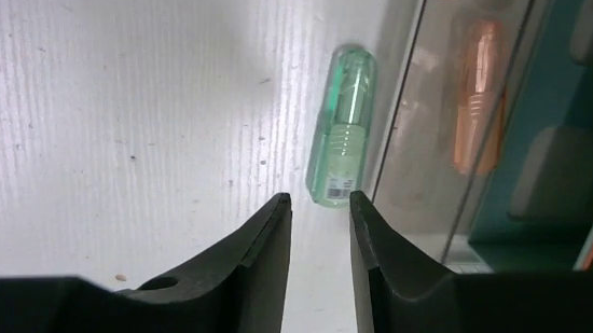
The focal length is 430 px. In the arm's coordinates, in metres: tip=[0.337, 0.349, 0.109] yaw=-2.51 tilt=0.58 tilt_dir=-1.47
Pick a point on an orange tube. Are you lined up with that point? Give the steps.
Orange tube: at (479, 95)
Where the gripper would land: (276, 130)
Error right in the picture ≈ 0.112 m
Error up in the picture ≈ 0.011 m
Picture right, in the arm's axes = (cos(yaw), sin(yaw)) = (cos(-2.51), sin(-2.51)) = (-0.807, -0.590)
Picture up, in the arm's axes = (-sin(yaw), cos(yaw)) = (0.590, -0.807)
Move = error right × picture right + error up × picture up = 0.112 × (-0.807, -0.590) + 0.011 × (0.590, -0.807) = (-0.084, -0.075) m
Target = tip + move = (0.337, 0.349) + (-0.084, -0.075) = (0.253, 0.274) m
Distance to move = √((-0.084)² + (-0.075)²) = 0.113 m
Lined up (within 0.02 m)? 0.113 ≥ 0.02, so no
